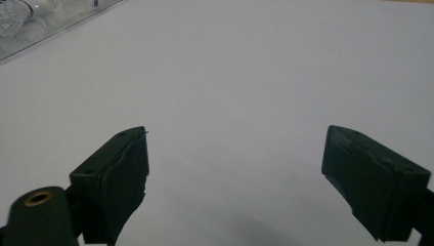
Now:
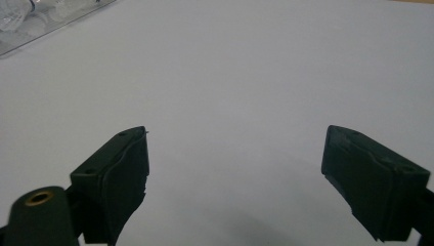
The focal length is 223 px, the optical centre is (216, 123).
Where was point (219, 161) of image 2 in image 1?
[219, 160]
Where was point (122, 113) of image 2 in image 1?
[121, 114]
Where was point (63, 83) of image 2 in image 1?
[62, 86]
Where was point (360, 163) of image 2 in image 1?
on the gripper
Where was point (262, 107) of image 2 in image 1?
[261, 105]
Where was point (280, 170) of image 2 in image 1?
[281, 168]
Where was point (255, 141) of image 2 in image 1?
[254, 140]
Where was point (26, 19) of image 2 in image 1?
[24, 25]
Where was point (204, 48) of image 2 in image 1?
[202, 49]
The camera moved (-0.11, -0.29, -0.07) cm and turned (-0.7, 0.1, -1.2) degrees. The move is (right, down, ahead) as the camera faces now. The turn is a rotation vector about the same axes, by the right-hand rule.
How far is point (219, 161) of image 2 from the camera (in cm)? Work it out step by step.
Same point in image 1: (219, 160)
Lens distortion: small
Corrected for the turn = (219, 160) rotated by (0.7, -0.1, 1.2) degrees = (218, 157)
Shift in y = 157 - 161 = -4 px, too small to triangulate
Depth by eye ≈ 15.8 cm
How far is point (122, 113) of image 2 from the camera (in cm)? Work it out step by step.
Same point in image 1: (121, 114)
Lens distortion: small
Corrected for the turn = (121, 114) rotated by (0.7, -0.1, 1.2) degrees = (121, 109)
Shift in y = 109 - 113 = -4 px, too small to triangulate
Depth by eye ≈ 19.8 cm
